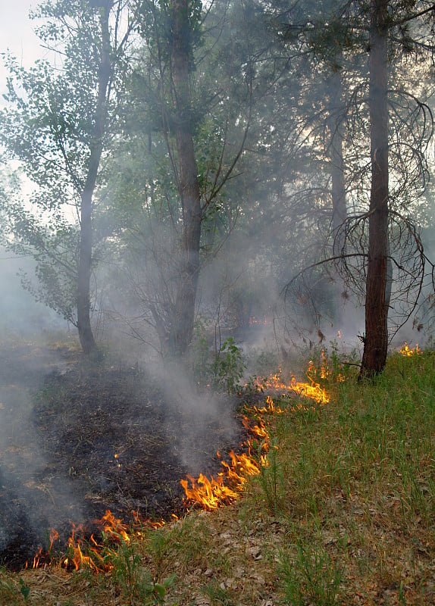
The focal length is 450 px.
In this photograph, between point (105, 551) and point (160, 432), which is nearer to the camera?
point (105, 551)

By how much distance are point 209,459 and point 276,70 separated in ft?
27.5

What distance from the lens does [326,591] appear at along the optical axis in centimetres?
323

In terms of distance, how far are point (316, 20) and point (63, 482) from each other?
27.7 feet

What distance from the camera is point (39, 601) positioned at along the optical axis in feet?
11.5

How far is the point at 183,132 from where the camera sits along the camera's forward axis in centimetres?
880

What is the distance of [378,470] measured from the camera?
4781mm

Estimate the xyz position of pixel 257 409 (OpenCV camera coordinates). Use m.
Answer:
(0.69, 1.85, 7.73)

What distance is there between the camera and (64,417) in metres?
7.47

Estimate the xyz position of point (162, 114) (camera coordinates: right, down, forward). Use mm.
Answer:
(-1069, -3663, 8656)

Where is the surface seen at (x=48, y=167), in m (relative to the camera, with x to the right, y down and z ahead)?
(-4.38, -3.52, 11.51)

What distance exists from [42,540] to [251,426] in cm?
362

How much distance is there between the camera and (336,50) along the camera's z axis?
769 cm

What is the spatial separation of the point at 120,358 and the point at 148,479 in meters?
6.82

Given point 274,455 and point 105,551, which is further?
point 274,455

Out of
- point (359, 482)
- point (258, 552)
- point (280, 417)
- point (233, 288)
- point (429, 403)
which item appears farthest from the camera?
point (233, 288)

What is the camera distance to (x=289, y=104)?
11.6 m

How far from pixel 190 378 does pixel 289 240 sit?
19.5ft

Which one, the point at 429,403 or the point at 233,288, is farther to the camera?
the point at 233,288

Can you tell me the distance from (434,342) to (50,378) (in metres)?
9.82

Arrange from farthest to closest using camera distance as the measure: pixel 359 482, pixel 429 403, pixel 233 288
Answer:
pixel 233 288
pixel 429 403
pixel 359 482

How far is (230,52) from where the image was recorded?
9312mm

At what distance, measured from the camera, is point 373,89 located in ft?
25.3
